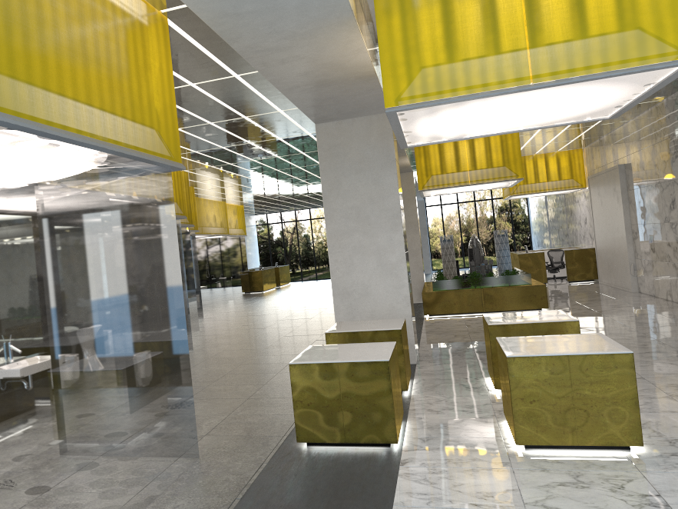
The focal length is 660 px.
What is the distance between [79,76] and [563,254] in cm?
3056

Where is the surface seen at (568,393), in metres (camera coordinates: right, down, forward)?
(2.55, 1.59, 8.34)

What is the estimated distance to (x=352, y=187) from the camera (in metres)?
14.7

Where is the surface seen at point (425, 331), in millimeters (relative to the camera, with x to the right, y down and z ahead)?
(2323, 2169, 19493)

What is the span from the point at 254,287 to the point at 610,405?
3697cm

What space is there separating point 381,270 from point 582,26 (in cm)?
770

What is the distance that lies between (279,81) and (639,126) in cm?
1696

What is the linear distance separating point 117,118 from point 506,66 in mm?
4284

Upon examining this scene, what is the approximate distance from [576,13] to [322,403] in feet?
17.5

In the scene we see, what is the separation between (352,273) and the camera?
1474 cm

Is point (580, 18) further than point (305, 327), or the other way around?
point (305, 327)

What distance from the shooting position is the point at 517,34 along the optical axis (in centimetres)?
772

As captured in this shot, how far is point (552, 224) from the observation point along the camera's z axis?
140 feet

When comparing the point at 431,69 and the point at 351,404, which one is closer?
the point at 431,69

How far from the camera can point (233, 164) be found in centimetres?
2352

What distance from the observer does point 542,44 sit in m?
7.70

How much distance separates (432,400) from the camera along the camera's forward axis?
444 inches

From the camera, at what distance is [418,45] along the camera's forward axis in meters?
7.86

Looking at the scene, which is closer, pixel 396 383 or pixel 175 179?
pixel 396 383

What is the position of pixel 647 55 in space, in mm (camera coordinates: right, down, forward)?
(3066, -2032, 7576)

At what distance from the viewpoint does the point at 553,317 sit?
462 inches

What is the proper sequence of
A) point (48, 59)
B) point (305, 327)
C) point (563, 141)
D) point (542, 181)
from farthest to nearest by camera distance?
point (542, 181) → point (563, 141) → point (305, 327) → point (48, 59)

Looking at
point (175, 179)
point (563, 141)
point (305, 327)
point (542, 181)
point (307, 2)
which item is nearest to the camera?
point (307, 2)
